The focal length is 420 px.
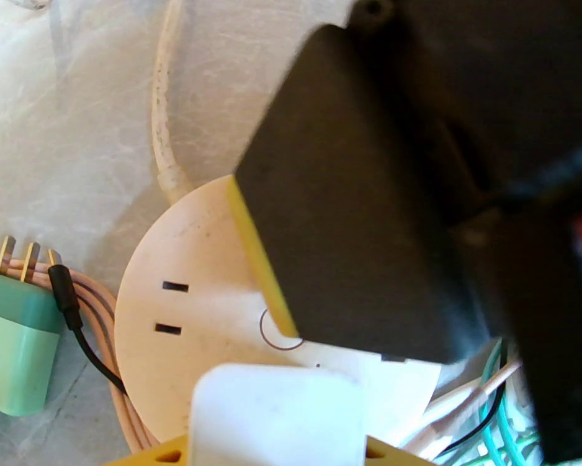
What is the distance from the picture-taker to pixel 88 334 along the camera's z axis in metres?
0.14

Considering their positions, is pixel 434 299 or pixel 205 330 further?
pixel 205 330

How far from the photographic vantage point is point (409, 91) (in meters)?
0.06

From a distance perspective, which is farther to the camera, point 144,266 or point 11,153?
point 11,153

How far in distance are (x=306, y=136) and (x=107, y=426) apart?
12.4 centimetres

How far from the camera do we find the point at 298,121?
0.07 m

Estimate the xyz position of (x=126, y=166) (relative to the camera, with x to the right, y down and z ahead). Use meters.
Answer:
(-0.067, -0.028, 0.160)

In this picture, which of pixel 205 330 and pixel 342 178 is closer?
pixel 342 178

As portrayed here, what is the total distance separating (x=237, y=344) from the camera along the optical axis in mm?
116

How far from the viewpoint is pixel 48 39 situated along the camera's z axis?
17.9 centimetres

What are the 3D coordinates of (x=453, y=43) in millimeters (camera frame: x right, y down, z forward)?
(21, -24, 46)

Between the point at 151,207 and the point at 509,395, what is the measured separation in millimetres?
162

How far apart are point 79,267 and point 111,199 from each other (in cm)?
3.0

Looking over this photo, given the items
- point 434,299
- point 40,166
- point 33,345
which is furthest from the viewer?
point 40,166

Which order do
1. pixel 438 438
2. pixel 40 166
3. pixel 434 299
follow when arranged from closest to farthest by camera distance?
pixel 434 299
pixel 438 438
pixel 40 166

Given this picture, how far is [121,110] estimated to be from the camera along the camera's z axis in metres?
0.17

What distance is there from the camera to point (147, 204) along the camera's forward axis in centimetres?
15.6

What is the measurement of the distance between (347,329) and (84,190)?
0.427 ft

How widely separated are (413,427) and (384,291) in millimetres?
74

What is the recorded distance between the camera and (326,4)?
20.4cm

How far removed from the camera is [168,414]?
0.359 feet

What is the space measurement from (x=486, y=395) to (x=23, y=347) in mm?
165

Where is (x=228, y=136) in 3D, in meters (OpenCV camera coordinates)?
(-0.026, -0.040, 0.169)
